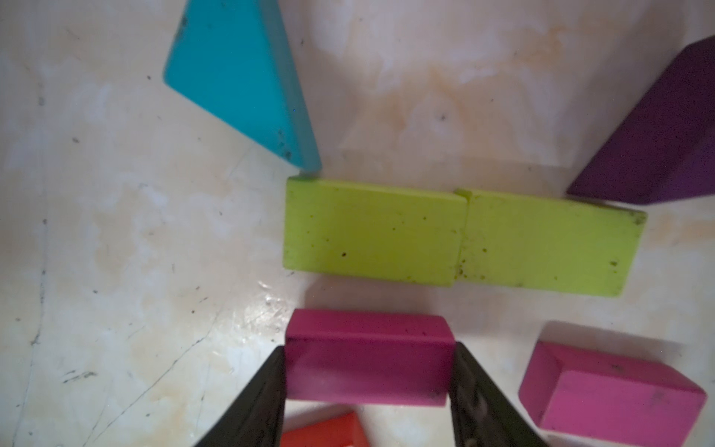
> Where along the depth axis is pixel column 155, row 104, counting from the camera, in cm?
9.1
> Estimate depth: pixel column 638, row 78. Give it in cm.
8.8
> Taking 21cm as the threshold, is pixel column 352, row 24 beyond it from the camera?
No.
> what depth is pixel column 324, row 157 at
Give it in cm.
9.4
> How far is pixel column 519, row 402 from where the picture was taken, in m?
0.114
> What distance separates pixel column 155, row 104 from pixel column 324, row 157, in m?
0.064
